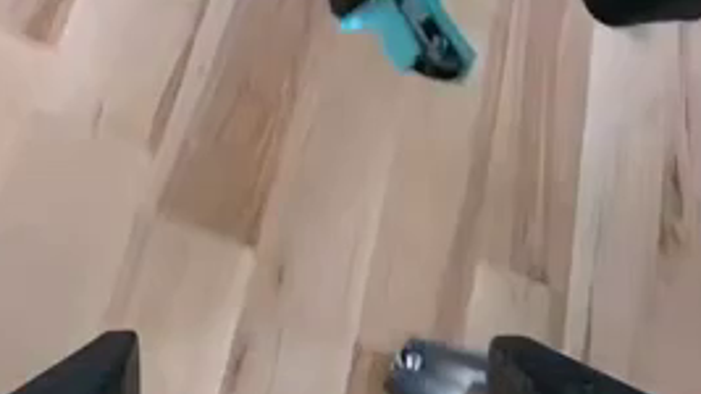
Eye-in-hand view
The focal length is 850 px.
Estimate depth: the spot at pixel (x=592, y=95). 408 millimetres.
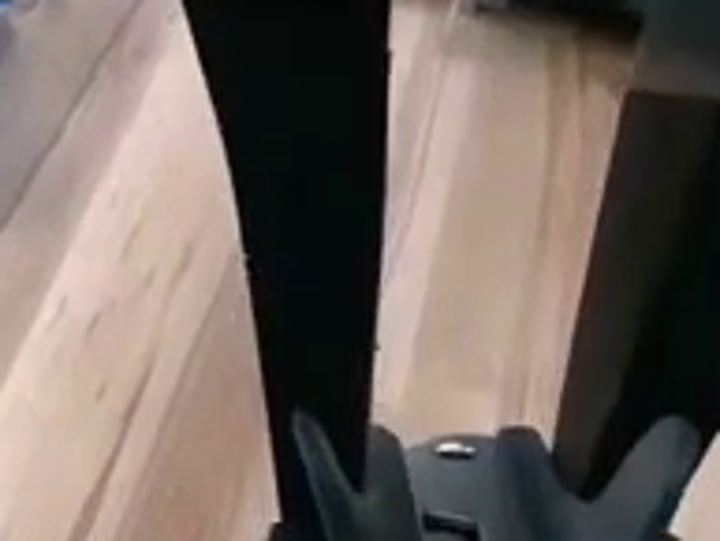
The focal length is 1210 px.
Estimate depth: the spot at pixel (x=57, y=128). 504 millimetres.
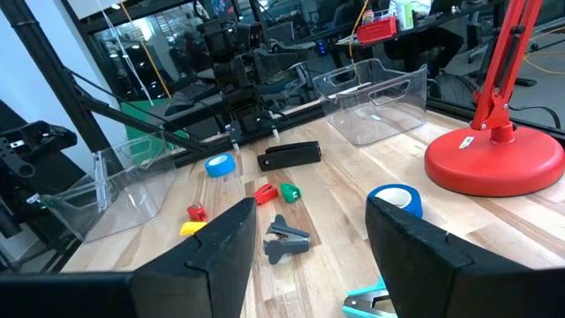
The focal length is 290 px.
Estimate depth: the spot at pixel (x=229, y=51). 597 millimetres.
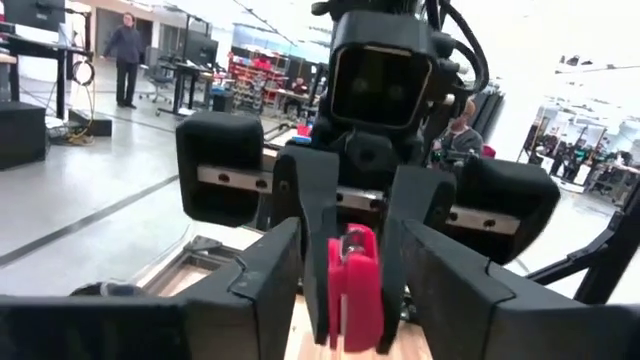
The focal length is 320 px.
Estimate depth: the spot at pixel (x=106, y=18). 4429 millimetres.
